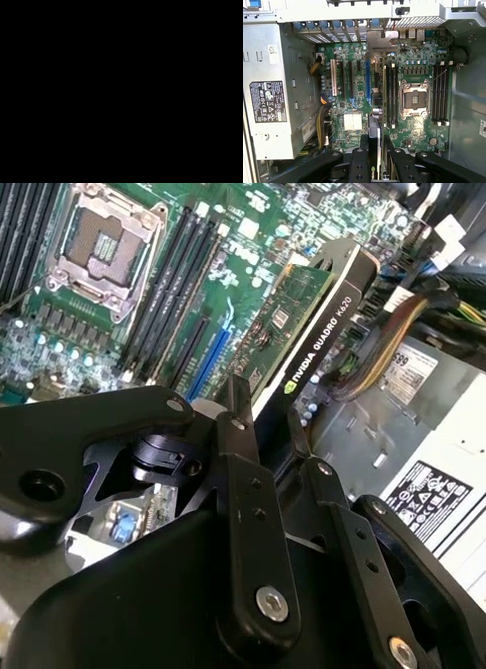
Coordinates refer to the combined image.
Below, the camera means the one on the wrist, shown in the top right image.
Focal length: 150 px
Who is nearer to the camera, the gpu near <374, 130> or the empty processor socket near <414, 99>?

The gpu.

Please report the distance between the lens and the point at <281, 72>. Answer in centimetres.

About 22.0 cm.

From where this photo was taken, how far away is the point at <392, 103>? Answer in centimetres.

About 37.0 cm.

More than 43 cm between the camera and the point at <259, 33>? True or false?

False.

